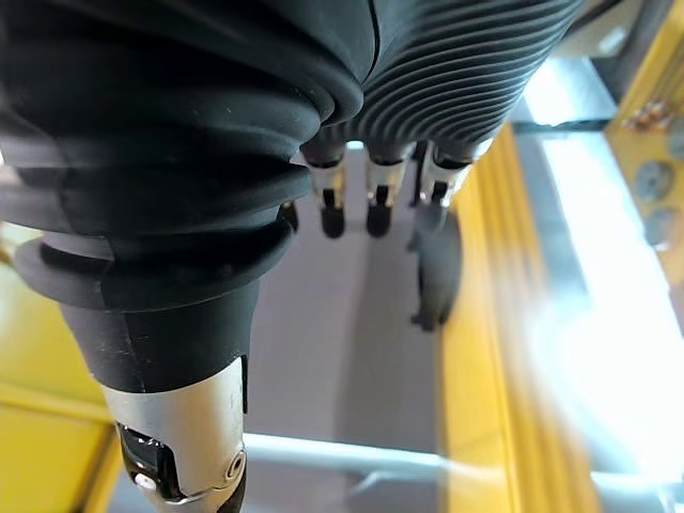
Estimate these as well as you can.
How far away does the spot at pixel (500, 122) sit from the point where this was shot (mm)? 100 millimetres
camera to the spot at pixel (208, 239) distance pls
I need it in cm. 6.4 centimetres
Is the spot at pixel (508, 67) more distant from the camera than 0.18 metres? no
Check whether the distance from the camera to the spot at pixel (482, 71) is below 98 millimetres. yes
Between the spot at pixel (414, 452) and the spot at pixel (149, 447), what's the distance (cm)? 93.6 centimetres
